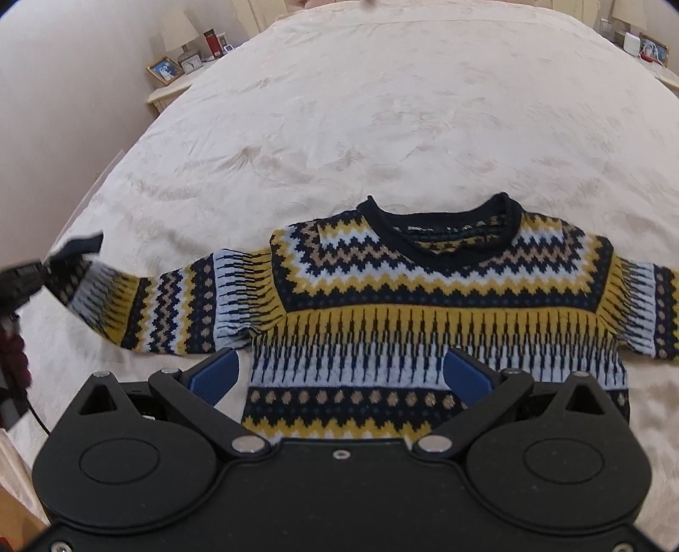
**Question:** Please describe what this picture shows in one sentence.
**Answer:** A patterned knitted sweater in navy, yellow, light blue and brown lies spread on a cream-coloured bed, with a dark gripper in the foreground and another gripper near the end of the left sleeve.

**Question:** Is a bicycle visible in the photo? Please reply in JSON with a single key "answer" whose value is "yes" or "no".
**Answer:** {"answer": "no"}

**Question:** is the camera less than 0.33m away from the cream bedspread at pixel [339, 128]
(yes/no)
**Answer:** no

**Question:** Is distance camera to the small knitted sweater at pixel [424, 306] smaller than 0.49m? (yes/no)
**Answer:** yes

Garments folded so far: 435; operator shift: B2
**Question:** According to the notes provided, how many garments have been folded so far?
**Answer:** According to the notes, 435 garments have been folded so far.

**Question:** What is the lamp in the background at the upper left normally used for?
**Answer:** A lamp is normally used to provide light.

